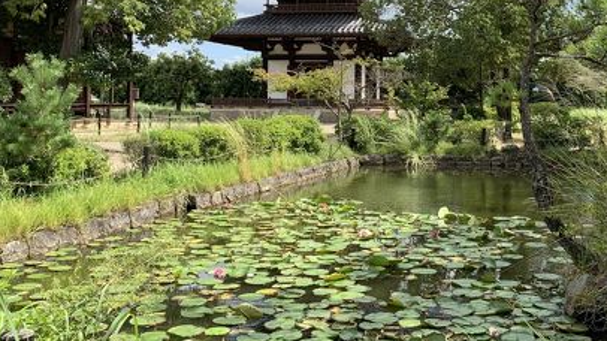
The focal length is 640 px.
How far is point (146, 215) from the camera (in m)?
7.277
